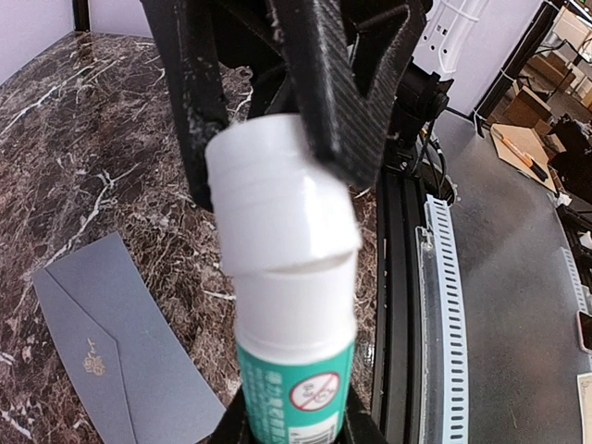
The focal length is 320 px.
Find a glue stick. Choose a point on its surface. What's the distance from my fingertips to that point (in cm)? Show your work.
Where the fingertips would meet: pixel (295, 391), depth ~ 9.2 cm
Glue stick: pixel (289, 233), depth ~ 4.5 cm
Ahead = object depth - fingertip depth = 4.5 - 9.2 = -4.7 cm
Right of the fingertips ~ -0.2 cm
Down from the fingertips ~ -5.3 cm
Distance = sqrt(ahead**2 + right**2 + down**2) = sqrt((-4.7)**2 + (-0.2)**2 + (-5.3)**2) = 7.1 cm
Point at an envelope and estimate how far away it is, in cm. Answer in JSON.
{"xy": [142, 392], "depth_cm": 22.4}
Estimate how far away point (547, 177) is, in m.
0.60
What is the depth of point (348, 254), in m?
0.05
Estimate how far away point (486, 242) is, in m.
0.43
